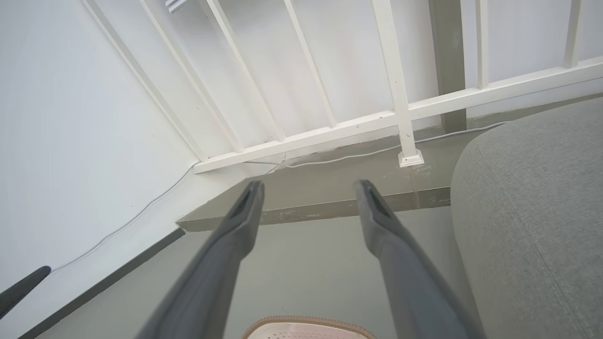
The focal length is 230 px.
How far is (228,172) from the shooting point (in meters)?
1.076

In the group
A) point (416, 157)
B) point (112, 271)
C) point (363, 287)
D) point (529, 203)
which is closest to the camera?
point (529, 203)

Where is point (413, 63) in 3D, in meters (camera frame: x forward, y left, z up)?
(0.781, -0.382, 0.361)

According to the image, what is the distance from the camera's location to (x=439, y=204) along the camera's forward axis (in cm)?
63.6

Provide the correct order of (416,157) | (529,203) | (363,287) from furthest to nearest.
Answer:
(416,157), (363,287), (529,203)

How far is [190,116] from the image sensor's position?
3.011 feet

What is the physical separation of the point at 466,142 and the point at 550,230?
0.585 metres

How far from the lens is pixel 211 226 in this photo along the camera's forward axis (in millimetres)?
985

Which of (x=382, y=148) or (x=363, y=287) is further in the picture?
(x=382, y=148)

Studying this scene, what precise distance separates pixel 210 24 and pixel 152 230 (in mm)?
882

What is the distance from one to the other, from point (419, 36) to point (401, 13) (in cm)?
9.3

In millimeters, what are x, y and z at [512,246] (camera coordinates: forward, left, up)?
(236, -221, -81)

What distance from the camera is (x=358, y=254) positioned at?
63.1 centimetres

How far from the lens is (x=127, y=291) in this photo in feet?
2.940

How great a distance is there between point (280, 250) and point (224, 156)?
1.466 ft

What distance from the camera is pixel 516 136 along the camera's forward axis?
309mm

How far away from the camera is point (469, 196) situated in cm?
33.4

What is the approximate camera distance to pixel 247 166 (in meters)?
1.105

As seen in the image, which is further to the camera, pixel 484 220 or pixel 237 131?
pixel 237 131

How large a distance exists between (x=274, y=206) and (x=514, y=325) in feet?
2.284

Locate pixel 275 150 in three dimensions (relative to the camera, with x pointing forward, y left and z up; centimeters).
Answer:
(83.3, 9.3, 6.6)

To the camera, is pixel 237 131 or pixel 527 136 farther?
pixel 237 131

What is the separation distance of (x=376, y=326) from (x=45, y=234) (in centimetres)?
115.1
